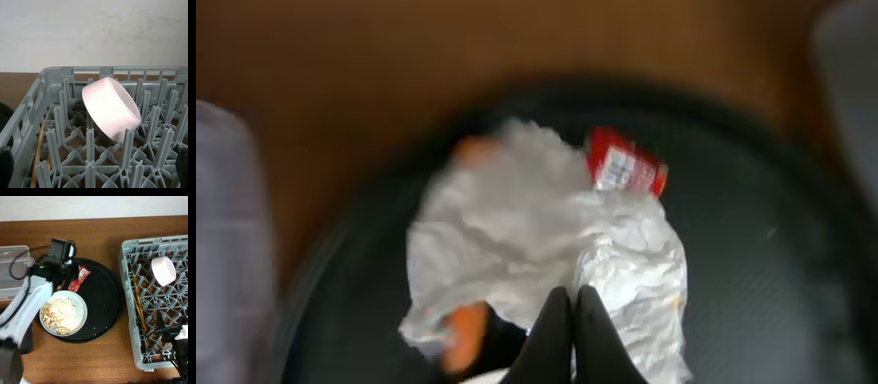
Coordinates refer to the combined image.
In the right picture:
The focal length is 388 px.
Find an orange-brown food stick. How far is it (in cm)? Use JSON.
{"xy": [468, 330], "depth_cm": 18.9}
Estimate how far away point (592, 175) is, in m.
0.21
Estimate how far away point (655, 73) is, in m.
0.24
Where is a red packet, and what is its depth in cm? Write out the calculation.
Position in the image: (626, 169)
Endpoints: (587, 155), (665, 165)
Span in the image = sqrt((665 - 587)^2 + (165 - 155)^2) = 79 px
True span: about 4.7 cm
Depth = focal length * true span / span in the image = 388 * 4.7 / 79 = 23.1 cm
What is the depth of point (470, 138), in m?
0.21
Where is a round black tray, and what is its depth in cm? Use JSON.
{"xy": [768, 266], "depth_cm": 22.7}
